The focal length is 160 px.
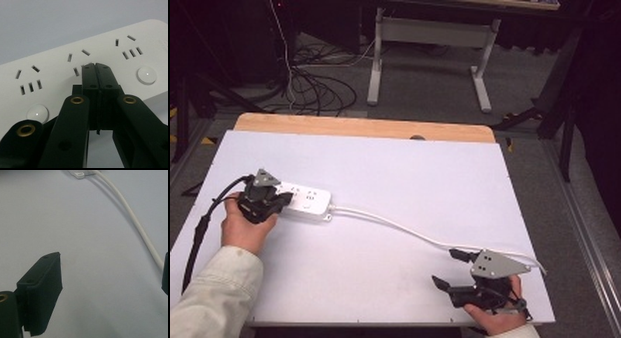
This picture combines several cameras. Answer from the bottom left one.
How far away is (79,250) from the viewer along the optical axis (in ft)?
0.646

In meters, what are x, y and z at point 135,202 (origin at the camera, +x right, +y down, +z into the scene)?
(0.088, -0.088, 0.269)

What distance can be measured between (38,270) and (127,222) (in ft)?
0.607

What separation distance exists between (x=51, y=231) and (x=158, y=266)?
0.467ft

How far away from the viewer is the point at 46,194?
0.286m

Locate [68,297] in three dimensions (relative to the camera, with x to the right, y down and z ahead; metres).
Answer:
(-0.014, 0.042, 0.157)

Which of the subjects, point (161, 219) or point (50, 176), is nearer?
point (161, 219)

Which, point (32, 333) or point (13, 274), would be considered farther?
point (13, 274)

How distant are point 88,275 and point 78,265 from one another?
0.057ft

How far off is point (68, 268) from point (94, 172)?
8.48 inches

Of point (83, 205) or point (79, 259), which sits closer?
point (79, 259)

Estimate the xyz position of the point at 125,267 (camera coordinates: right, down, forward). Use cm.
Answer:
(4.7, 1.5, 18.0)

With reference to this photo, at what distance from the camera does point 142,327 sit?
13.7 cm

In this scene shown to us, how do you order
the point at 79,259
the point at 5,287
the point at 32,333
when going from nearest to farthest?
the point at 32,333 → the point at 5,287 → the point at 79,259

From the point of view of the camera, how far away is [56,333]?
0.136m

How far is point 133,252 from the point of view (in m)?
0.195

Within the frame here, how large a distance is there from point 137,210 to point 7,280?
0.680 ft

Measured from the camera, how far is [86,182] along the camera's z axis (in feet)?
1.040

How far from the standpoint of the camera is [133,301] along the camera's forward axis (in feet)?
0.504

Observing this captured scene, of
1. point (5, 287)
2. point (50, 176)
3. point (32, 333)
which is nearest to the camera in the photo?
point (32, 333)

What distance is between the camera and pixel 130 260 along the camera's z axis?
187 millimetres

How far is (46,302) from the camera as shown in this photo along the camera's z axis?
0.075 meters

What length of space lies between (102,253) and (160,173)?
0.283m
